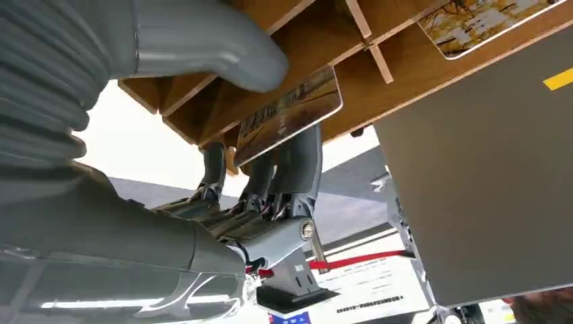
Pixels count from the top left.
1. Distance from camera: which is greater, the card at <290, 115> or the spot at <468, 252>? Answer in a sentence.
I'd go with the spot at <468, 252>.
